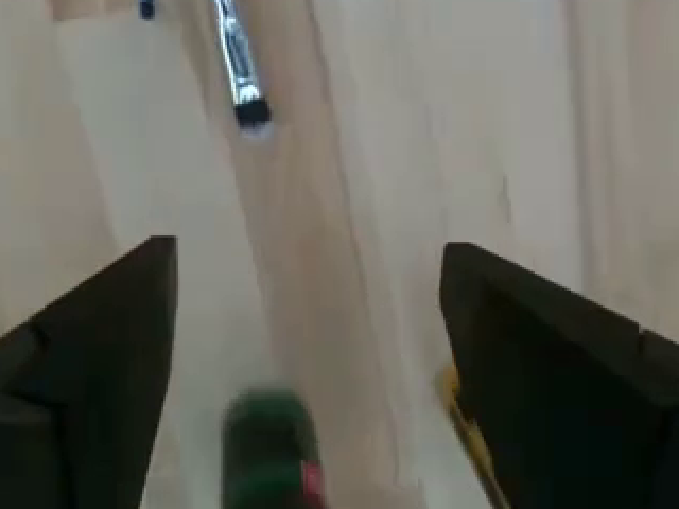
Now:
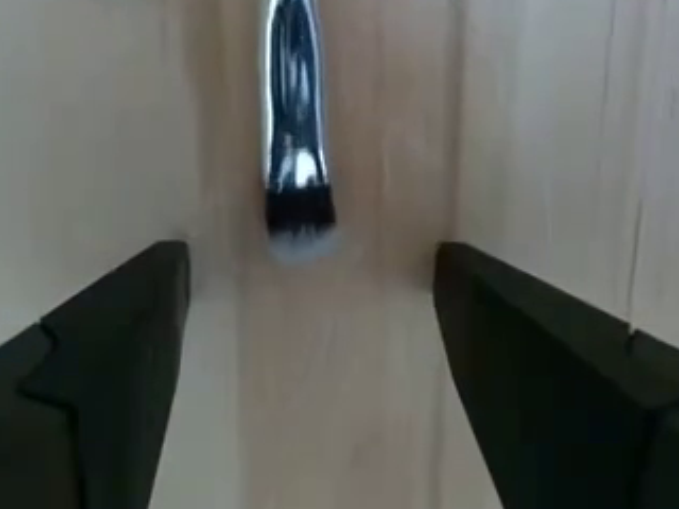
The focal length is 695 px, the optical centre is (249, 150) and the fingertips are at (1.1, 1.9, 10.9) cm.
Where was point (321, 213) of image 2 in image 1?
[264, 114]
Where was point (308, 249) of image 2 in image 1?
[261, 132]
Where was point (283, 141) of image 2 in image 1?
[238, 83]
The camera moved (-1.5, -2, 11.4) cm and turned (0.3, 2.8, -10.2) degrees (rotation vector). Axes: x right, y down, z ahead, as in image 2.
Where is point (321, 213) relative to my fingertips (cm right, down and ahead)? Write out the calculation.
Same point in image 1: (264, 114)
Lens distortion: small
Corrected for the turn = (264, 114) rotated by (-0.3, -2.8, 10.2) degrees = (236, 118)
Disparity in y = 118 - 213 = -95 px
Pixels from centre = 118 - 150 = -32 px
Depth = (focal length * move down - pixels from centre * move ahead) / disparity = (695 * (-2) - (-32) * 11.4) / (-95) = (-1390 - (-364.8)) / (-95) = -1025.2 / (-95) = 10.8 cm
Right of the camera = (x - centre x) * depth / focal length = (321 - 249) * 10.8 / 695 = 1.1 cm
Down from the camera = (y - centre y) * depth / focal length = (213 - 150) * 10.8 / 695 = 1.0 cm
Offset = (right, down, depth) - fingertips = (1.1, 1.0, 10.8) - (1.1, 1.9, 10.9) = (0.0, -0.9, -0.1) cm
Between the fingers? yes
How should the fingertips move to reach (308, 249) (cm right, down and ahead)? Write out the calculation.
Same point in image 1: (261, 132)
Lens distortion: small
Corrected for the turn = (261, 132) rotated by (-0.3, -2.8, 10.2) degrees = (230, 135)
Disparity in y = 135 - 249 = -114 px
Pixels from centre = 135 - 150 = -15 px
Depth = (focal length * move down - pixels from centre * move ahead) / disparity = (695 * (-2) - (-15) * 11.4) / (-114) = (-1390 - (-171)) / (-114) = -1219 / (-114) = 10.7 cm
Right of the camera = (x - centre x) * depth / focal length = (308 - 249) * 10.7 / 695 = 0.9 cm
Down from the camera = (y - centre y) * depth / focal length = (249 - 150) * 10.7 / 695 = 1.5 cm
Offset = (right, down, depth) - fingertips = (0.9, 1.5, 10.7) - (1.1, 1.9, 10.9) = (-0.2, -0.4, -0.2) cm
Between the fingers? yes
